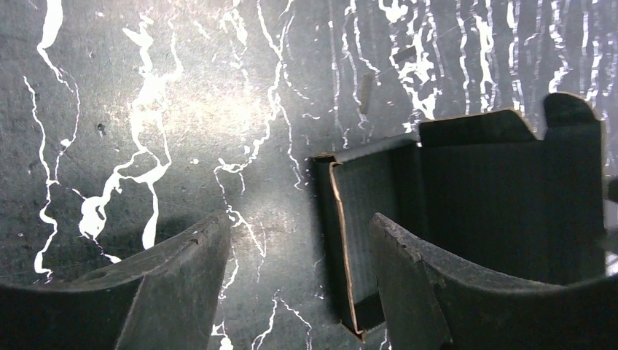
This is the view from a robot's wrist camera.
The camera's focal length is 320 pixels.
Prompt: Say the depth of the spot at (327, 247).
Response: 23.1 centimetres

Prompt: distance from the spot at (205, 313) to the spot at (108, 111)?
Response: 11.3 centimetres

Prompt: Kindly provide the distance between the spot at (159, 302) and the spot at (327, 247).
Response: 16.5 centimetres

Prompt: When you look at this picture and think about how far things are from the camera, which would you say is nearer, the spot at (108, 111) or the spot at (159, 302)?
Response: the spot at (159, 302)

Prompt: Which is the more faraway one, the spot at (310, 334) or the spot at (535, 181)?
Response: the spot at (310, 334)

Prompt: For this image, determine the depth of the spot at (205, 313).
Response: 11.1 centimetres

